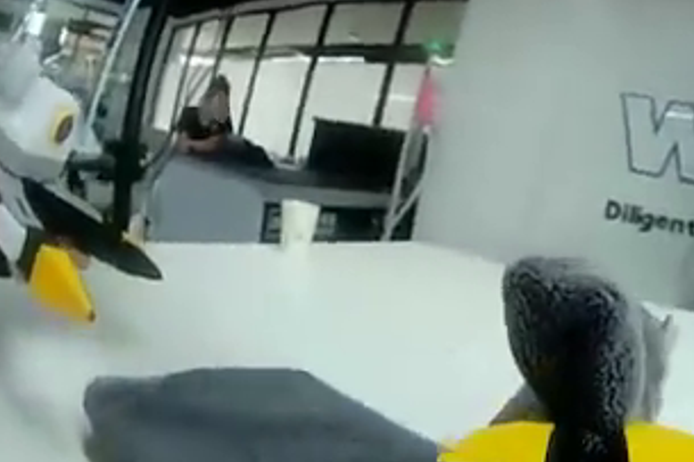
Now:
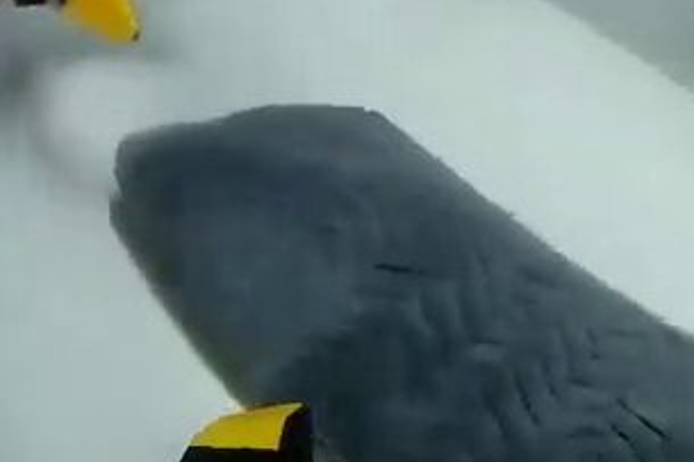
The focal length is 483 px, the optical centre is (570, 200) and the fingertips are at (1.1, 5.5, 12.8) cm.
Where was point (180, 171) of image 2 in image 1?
[137, 406]
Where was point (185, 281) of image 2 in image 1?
out of view
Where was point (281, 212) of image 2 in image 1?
[225, 451]
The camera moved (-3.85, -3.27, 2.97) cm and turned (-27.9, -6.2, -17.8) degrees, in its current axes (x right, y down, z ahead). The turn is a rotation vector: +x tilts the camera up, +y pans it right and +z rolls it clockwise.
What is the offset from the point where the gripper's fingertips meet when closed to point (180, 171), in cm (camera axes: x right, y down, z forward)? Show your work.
Same point in image 1: (137, 406)
Lens distortion: too large to triangulate
Depth ≈ 17.4 cm
Right of the camera ≈ -18.6 cm
Down from the camera ≈ -1.4 cm
From the fingertips = (right, down, depth) - fingertips = (-18.6, -1.4, 17.4) - (1.1, 5.5, 12.8) = (-19.7, -6.9, 4.6) cm
Would closing now pinch that exact spot? no
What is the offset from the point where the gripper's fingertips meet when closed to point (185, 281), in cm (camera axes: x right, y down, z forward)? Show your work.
Same point in image 1: out of view, so can't triangulate
Depth ≈ 14.8 cm
Right of the camera ≈ -15.7 cm
Down from the camera ≈ 3.3 cm
From the fingertips = (right, down, depth) - fingertips = (-15.7, 3.3, 14.8) - (1.1, 5.5, 12.8) = (-16.8, -2.2, 2.0) cm
Would closing now pinch that exact spot? no
